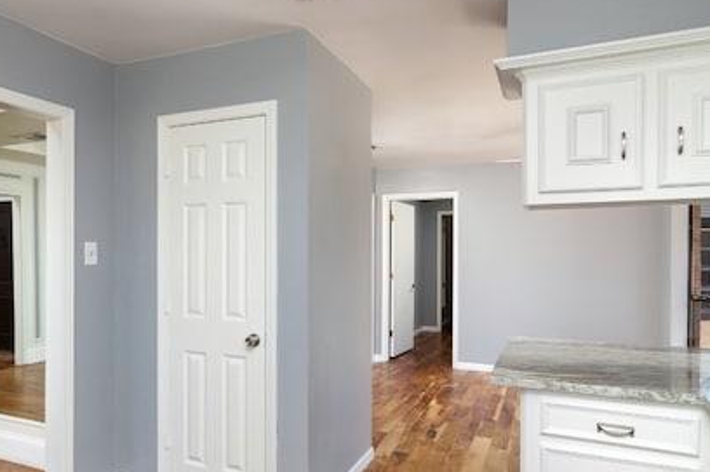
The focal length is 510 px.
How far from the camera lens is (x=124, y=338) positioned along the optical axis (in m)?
2.85

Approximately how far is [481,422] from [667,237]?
2.22 meters

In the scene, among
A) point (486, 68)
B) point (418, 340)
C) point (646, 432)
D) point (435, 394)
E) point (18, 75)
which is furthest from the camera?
point (418, 340)

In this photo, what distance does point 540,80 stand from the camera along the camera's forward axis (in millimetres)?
2155

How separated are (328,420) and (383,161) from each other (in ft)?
12.7

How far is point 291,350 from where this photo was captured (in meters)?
2.51

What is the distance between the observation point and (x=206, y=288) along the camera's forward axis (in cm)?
270

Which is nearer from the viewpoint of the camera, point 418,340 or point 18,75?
point 18,75

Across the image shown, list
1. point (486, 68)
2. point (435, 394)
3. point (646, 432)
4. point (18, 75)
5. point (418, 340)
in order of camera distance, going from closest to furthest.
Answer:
point (646, 432) < point (18, 75) < point (486, 68) < point (435, 394) < point (418, 340)

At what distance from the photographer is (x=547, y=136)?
83.8 inches

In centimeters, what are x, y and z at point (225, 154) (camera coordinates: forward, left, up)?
(267, 70, 43)

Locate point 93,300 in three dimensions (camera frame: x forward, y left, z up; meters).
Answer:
(2.73, 1.47, -0.36)

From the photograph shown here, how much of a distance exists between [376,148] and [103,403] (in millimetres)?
3623

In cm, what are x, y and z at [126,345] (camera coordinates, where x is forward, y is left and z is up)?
(284, 134, -64)

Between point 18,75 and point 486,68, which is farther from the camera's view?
point 486,68

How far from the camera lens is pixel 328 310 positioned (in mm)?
2745

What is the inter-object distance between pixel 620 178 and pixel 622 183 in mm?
21

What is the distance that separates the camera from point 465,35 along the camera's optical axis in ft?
8.81

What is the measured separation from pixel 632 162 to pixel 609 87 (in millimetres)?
301

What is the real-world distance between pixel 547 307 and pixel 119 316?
178 inches

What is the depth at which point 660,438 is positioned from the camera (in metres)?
1.68

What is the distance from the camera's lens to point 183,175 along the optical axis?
2.75m

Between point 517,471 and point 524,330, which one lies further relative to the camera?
point 524,330
